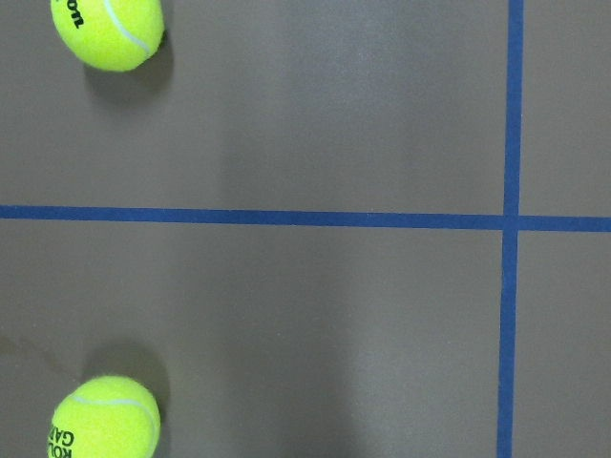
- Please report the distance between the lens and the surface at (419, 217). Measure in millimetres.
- 307 millimetres
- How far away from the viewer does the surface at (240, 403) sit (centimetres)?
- 31.9 centimetres
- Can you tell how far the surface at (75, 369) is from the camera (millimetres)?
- 331 millimetres
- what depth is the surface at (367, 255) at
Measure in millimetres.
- 311 millimetres
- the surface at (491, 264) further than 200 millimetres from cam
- yep
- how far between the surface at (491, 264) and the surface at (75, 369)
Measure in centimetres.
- 31.3 centimetres
